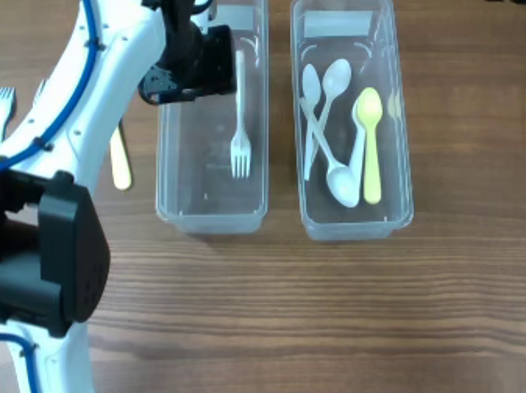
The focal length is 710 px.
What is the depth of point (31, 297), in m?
0.51
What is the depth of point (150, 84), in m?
0.76
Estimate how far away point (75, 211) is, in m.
0.46
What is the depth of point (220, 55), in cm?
75.1
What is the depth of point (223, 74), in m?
0.74
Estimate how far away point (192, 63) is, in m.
0.72
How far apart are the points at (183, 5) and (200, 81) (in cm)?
14.2
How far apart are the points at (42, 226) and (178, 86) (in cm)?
31.7
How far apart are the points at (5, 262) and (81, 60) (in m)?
0.16
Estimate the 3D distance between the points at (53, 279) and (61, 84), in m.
0.14
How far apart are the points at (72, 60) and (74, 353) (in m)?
0.24
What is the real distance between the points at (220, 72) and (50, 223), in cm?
32.7
